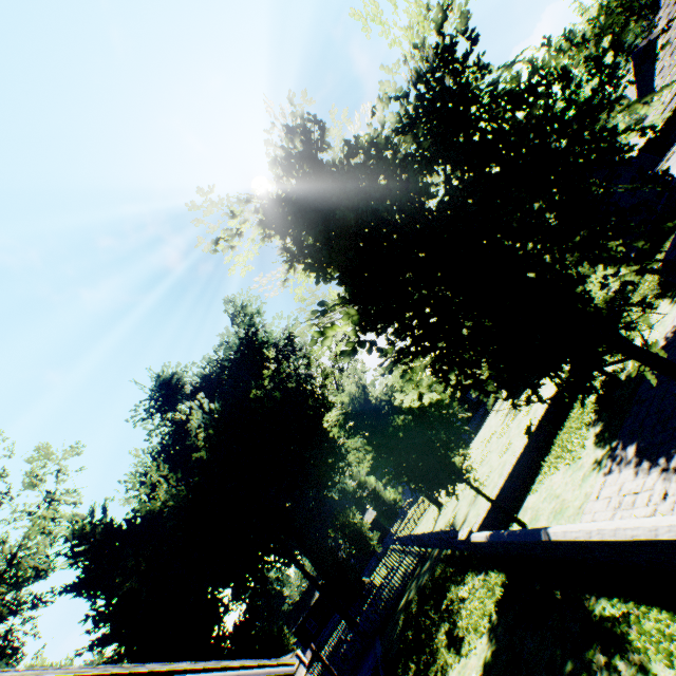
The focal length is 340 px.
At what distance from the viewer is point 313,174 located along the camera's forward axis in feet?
17.5

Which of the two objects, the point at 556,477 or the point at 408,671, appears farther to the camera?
the point at 408,671

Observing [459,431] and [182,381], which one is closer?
[459,431]

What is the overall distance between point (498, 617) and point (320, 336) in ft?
31.5

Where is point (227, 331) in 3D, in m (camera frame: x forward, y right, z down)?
(50.53, -16.50, -1.03)

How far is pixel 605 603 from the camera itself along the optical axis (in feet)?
19.0

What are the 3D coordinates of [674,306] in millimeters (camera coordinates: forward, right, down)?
(11250, 11197, -1037)

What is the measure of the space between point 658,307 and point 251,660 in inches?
644

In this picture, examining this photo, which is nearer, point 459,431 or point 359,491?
point 459,431

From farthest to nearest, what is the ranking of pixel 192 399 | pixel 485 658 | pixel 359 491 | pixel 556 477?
pixel 359 491 → pixel 192 399 → pixel 556 477 → pixel 485 658

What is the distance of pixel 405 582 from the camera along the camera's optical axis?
2162cm

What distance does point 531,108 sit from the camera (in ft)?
13.4

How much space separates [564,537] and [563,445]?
686 cm

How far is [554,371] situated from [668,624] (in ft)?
14.0

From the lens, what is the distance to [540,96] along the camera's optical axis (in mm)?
4055

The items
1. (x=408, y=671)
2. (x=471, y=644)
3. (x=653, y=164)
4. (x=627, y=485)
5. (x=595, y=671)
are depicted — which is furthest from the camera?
(x=653, y=164)

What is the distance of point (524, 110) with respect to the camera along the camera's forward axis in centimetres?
404

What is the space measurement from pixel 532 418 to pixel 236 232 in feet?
66.3

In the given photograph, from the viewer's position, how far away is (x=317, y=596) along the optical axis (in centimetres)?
5138

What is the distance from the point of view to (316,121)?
5.15 meters

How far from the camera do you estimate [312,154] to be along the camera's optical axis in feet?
16.8

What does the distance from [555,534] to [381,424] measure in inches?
233

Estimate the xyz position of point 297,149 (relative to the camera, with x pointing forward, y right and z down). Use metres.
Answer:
(5.67, -0.68, -3.16)
